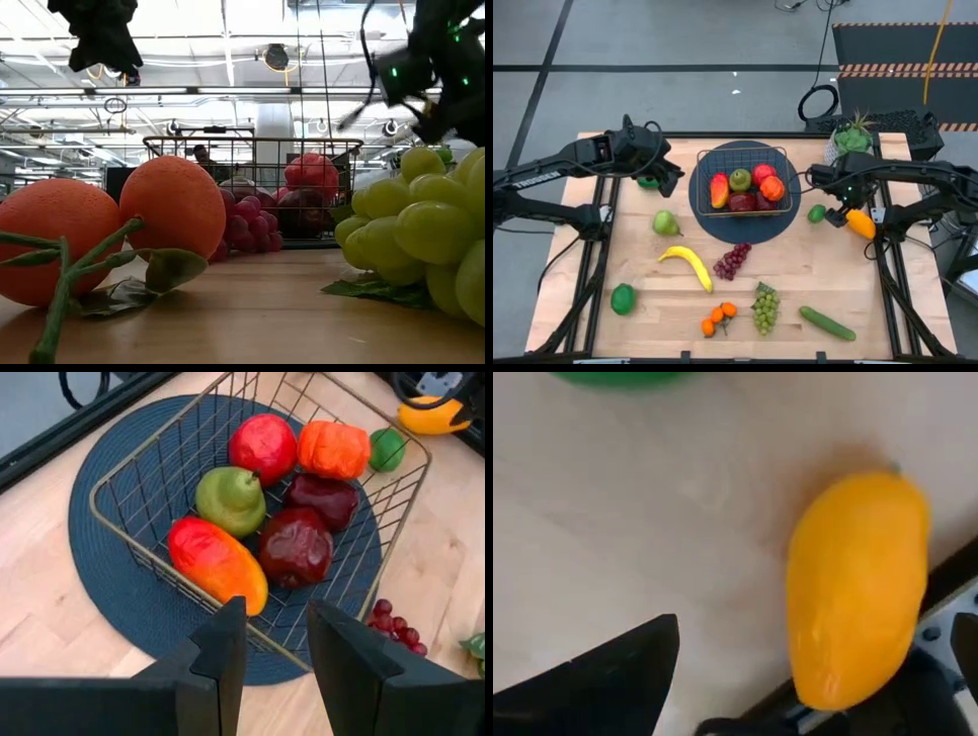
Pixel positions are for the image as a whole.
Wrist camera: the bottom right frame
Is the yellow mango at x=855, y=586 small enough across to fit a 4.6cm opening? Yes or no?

No.

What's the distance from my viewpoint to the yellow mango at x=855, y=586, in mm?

Close to 145mm.

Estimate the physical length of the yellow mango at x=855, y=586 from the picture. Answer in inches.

Looks like 3.9in.

